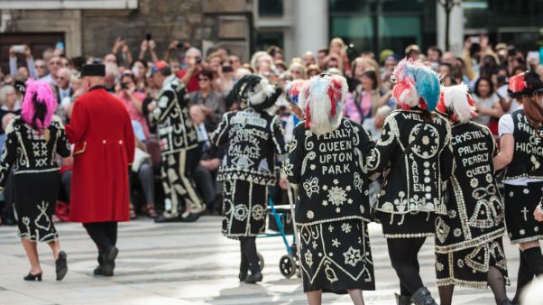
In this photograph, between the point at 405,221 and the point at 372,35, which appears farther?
the point at 372,35

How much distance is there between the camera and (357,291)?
333 inches

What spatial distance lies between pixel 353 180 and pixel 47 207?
3952 millimetres

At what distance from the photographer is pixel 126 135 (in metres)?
12.1

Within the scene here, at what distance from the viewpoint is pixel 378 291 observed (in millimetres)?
10564

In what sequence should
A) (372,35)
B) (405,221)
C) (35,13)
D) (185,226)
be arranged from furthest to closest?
(372,35) → (35,13) → (185,226) → (405,221)

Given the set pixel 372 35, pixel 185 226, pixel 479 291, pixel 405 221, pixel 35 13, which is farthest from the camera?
pixel 372 35

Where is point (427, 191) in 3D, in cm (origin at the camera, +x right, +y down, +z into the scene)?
(98, 25, 845)

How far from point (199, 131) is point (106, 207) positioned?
6.07 meters

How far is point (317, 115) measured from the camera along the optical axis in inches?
332

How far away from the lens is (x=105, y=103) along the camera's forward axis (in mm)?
11822

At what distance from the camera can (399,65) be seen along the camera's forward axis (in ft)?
28.2

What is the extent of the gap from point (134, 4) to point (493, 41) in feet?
73.2

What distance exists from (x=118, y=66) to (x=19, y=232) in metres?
8.95

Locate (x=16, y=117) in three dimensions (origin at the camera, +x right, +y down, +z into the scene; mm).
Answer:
(-2177, -297, 11433)

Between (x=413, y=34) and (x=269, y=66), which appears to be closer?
(x=269, y=66)

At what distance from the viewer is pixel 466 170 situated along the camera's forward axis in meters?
8.92

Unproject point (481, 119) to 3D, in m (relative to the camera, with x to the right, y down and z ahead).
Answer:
(2.86, -0.45, 18.26)

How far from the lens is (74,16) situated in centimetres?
2250

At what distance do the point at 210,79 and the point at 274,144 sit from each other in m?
6.99

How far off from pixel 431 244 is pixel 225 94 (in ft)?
17.2

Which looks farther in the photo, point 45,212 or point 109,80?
point 109,80

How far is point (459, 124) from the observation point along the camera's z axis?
896cm
